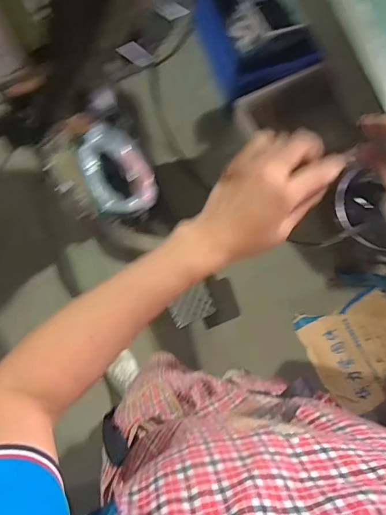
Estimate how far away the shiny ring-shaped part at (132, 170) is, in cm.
73.9
